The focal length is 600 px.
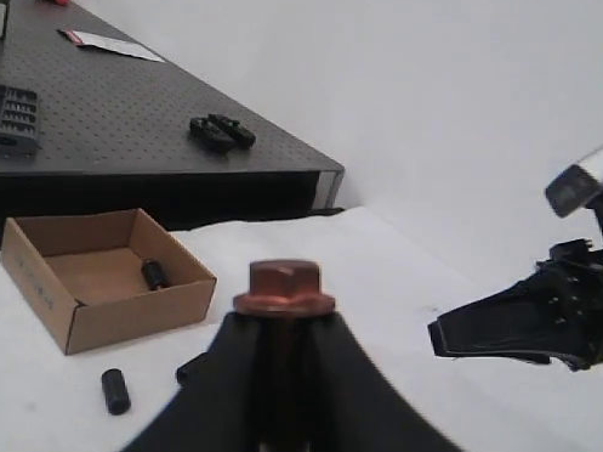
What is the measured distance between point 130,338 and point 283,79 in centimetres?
71.1

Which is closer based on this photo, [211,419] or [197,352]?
[211,419]

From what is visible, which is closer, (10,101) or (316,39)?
(10,101)

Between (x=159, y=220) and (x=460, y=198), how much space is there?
44.2 centimetres

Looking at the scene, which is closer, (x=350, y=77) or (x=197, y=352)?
(x=197, y=352)

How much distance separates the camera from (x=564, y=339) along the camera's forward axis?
1.272 ft

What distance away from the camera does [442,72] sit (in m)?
0.900

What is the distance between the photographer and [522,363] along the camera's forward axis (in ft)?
2.411

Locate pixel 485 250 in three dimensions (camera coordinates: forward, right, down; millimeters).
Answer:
(885, 266, 35)

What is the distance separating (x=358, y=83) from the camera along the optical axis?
1008 mm

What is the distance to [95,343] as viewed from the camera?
0.509m

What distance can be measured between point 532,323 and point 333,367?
0.338 metres

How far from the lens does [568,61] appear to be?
778 millimetres

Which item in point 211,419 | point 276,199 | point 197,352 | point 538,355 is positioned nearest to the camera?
point 211,419

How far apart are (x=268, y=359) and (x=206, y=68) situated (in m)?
1.238

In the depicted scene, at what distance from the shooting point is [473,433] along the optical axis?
585 mm

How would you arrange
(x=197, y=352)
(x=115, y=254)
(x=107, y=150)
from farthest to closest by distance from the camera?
(x=107, y=150), (x=115, y=254), (x=197, y=352)

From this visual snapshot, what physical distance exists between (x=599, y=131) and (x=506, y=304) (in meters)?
0.457

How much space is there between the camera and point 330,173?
3.359 ft

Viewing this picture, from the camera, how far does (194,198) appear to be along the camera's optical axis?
81.6cm

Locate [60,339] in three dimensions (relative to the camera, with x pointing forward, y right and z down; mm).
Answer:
(496, -199, 93)

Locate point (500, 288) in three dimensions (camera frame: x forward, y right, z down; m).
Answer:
(0.876, 0.283, 0.088)

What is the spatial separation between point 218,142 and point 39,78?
1.019 feet
